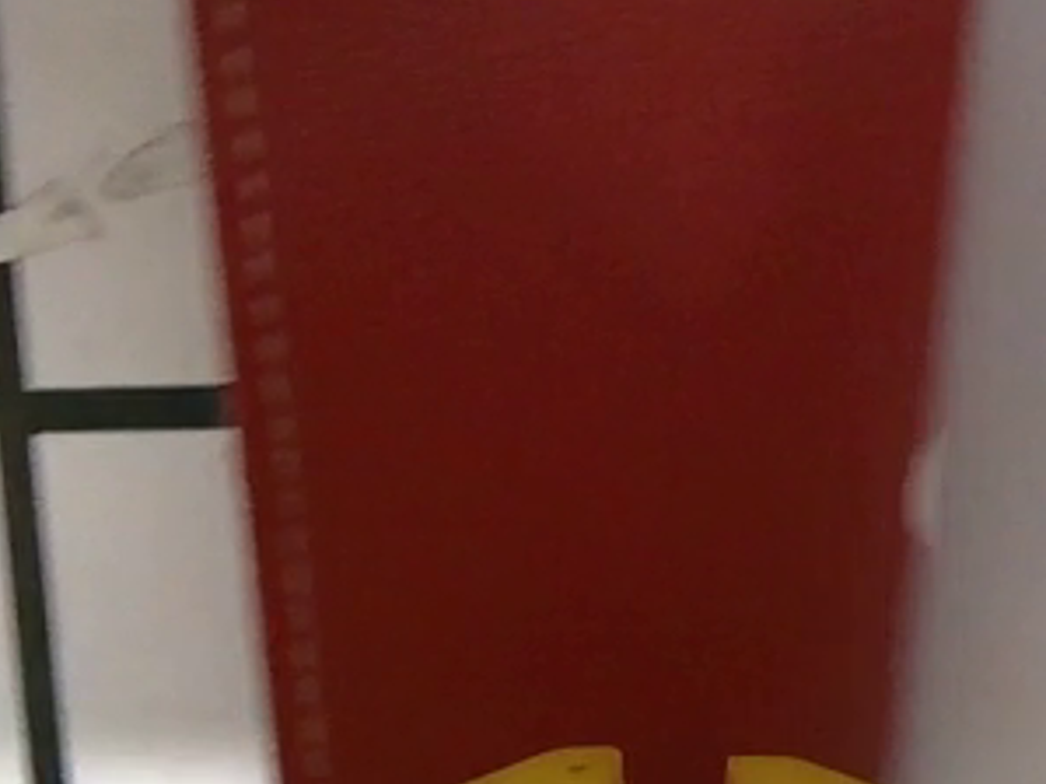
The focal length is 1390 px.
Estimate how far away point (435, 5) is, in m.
0.10
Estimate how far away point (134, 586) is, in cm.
12.2
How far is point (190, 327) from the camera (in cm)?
11.8
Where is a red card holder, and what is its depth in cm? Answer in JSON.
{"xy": [578, 124], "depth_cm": 10.2}
